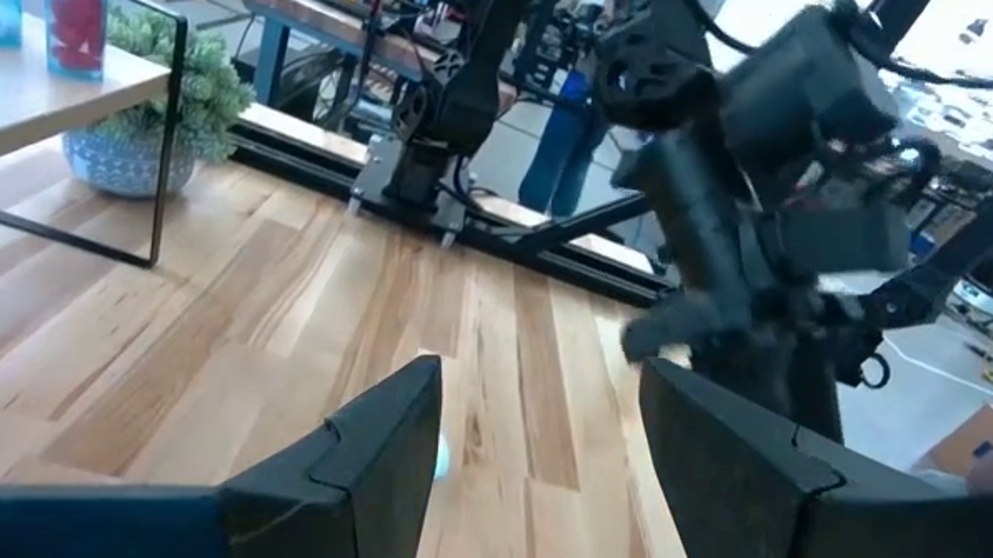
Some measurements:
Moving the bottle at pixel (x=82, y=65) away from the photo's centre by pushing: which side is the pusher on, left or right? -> Right.
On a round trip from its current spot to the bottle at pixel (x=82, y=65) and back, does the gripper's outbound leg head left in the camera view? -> Yes.
